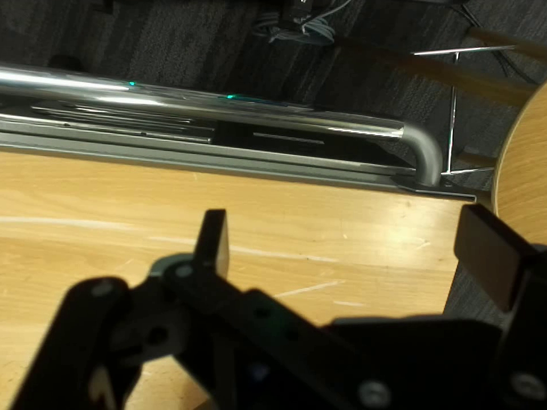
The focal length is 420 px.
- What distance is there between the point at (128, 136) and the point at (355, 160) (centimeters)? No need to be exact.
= 20
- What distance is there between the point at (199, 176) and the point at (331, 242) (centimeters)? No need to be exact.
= 13
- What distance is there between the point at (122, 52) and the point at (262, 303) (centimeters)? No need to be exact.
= 124
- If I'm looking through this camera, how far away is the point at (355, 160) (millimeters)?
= 385
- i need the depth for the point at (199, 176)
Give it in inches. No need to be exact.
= 14
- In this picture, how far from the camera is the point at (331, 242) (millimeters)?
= 384
